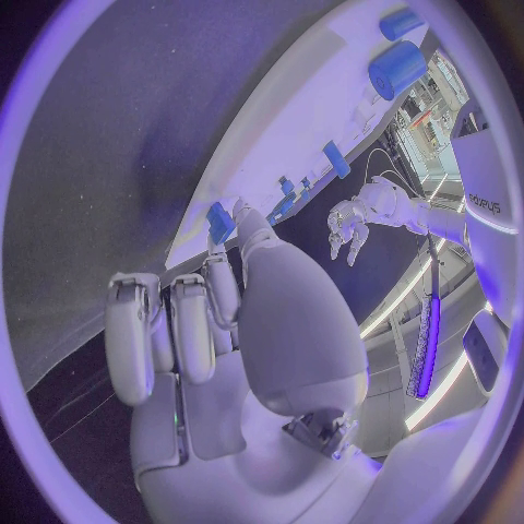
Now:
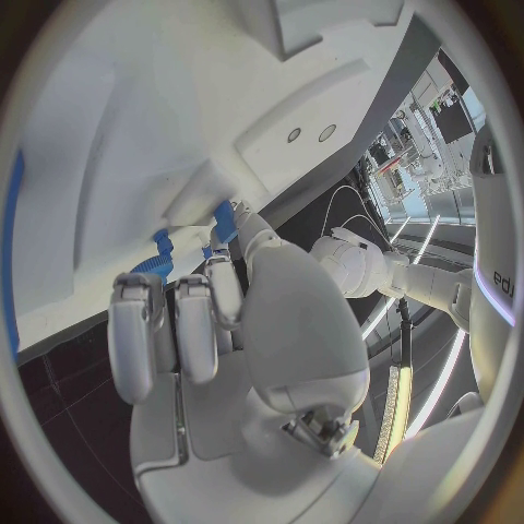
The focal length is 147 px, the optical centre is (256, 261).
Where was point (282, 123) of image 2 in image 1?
[353, 135]
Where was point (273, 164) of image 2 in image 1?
[345, 147]
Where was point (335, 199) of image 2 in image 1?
[371, 158]
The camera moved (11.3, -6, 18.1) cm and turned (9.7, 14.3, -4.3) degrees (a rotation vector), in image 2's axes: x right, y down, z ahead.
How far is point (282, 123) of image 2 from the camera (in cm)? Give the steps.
Same point in image 1: (353, 135)
Lens distortion: too large to triangulate
Depth: about 8.1 cm
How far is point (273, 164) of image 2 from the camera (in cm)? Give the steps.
Same point in image 1: (345, 147)
Lens distortion: too large to triangulate
Depth: about 12.3 cm
